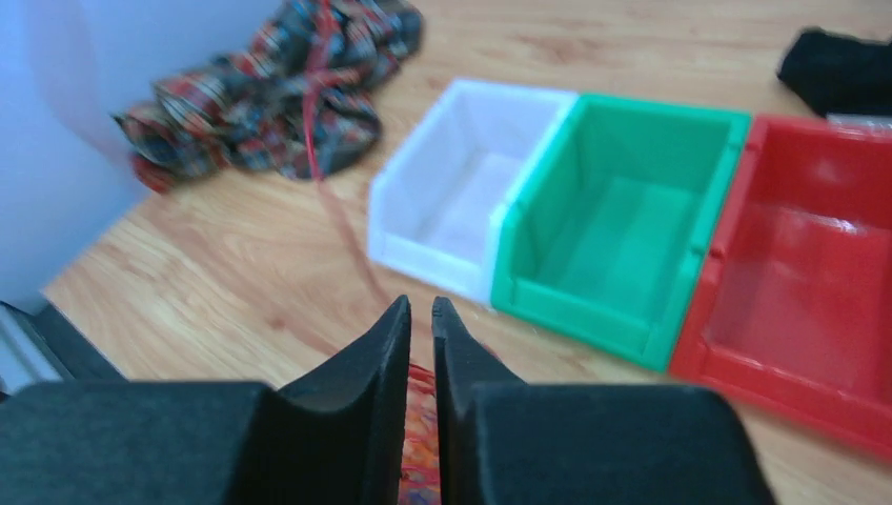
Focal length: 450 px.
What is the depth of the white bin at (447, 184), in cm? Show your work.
True size ≈ 18.5 cm
Opposite edges: (416, 276), (498, 84)
Apparent size = √((498 − 416)² + (276 − 84)²) = 209 px
Distance from the camera = focal length × true size / apparent size = 450 × 18.5 / 209 = 39.8 cm
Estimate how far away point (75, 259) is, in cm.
57.1
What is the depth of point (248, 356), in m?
0.40
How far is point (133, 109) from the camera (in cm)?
54.0
